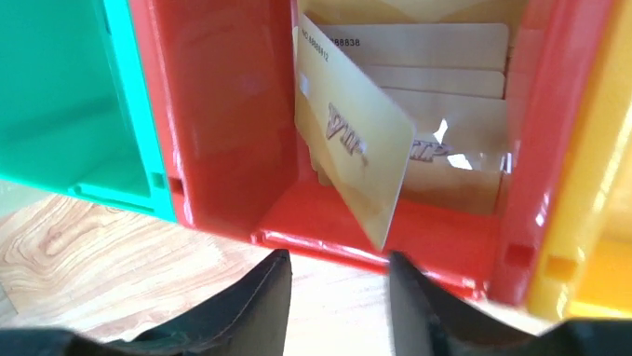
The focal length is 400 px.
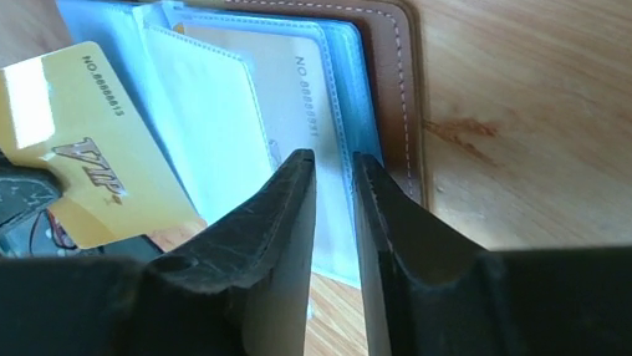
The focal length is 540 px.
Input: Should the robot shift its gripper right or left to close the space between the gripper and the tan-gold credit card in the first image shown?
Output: right
